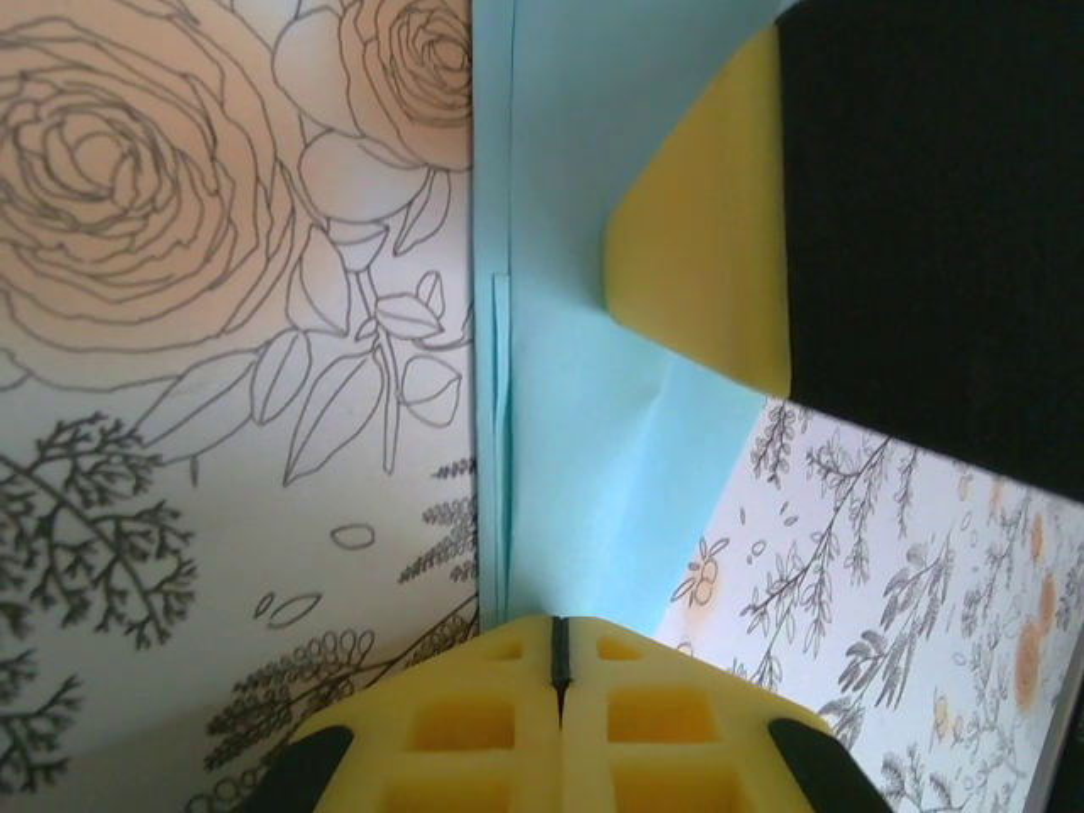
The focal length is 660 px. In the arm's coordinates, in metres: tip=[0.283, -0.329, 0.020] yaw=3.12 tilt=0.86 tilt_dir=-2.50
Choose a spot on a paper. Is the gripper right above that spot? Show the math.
Paper: at (585, 339)
Spot straight below the gripper: (535, 640)
Offset right in the image ≈ 0.007 m
Offset up in the image ≈ 0.045 m
Image right, in the arm's axes = (cos(yaw), sin(yaw)) = (cos(3.12), sin(3.12)) = (-1.000, 0.022)
Image up, in the arm's axes = (-sin(yaw), cos(yaw)) = (-0.022, -1.000)
Move = offset right × image right + offset up × image up = 0.007 × (-1.000, 0.022) + 0.045 × (-0.022, -1.000) = (-0.008, -0.045) m
New position = tip + move = (0.283, -0.329) + (-0.008, -0.045) = (0.275, -0.374) m
Length of the move = √((-0.008)² + (-0.045)²) = 0.046 m
Lined up (within 0.02 m)? 0.046 ≥ 0.02, so no
